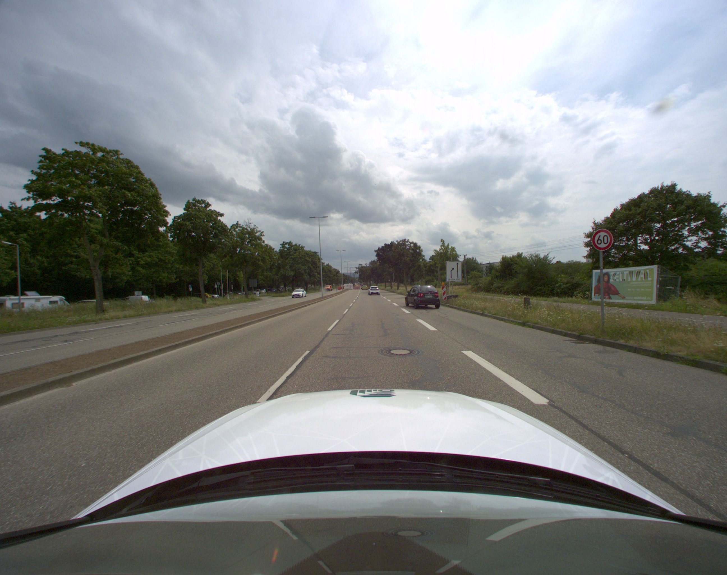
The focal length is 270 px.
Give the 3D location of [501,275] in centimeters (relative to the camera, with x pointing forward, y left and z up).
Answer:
(4473, -2188, 179)

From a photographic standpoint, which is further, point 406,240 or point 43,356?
point 406,240

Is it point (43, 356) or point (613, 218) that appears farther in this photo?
point (613, 218)

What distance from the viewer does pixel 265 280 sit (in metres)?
68.9

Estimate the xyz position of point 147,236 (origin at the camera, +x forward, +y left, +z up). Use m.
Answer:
(20.89, 17.00, 3.73)

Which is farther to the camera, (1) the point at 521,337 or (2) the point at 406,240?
(2) the point at 406,240

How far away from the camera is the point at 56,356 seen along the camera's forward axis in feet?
22.8

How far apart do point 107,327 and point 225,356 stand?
13.4 meters

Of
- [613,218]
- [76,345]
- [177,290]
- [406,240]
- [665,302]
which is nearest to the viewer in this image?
[76,345]

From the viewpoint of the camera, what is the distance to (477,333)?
872 centimetres

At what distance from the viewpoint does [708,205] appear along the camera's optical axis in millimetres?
25135

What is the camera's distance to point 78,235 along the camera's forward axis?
18.4m

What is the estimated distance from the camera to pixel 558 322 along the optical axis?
363 inches

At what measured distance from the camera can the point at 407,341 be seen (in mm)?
7532

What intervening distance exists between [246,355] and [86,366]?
9.11 feet

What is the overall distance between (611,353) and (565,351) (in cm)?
90

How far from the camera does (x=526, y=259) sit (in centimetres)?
3813

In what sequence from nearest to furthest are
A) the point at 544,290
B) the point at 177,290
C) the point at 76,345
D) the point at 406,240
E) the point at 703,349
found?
the point at 703,349
the point at 76,345
the point at 544,290
the point at 406,240
the point at 177,290

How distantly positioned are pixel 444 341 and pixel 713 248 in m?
34.9

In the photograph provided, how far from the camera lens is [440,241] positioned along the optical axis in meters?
24.9

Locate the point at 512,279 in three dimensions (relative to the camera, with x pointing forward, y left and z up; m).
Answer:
(42.26, -22.40, 1.00)

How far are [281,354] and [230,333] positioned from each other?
409 centimetres

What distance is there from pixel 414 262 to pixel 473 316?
22729 mm
